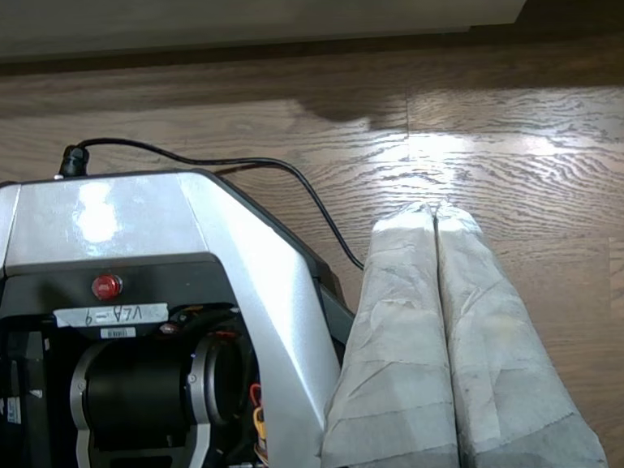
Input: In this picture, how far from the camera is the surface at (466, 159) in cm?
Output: 77.3
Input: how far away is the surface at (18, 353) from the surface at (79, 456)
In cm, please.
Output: 14.3
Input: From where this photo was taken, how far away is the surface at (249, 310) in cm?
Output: 57.1
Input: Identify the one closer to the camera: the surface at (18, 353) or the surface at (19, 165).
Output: surface at (18, 353)
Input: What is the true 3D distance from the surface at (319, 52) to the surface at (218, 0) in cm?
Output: 19.1
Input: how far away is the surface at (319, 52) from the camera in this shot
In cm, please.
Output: 81.5
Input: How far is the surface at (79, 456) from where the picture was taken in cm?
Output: 65.8
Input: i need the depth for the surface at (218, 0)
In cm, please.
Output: 67.2
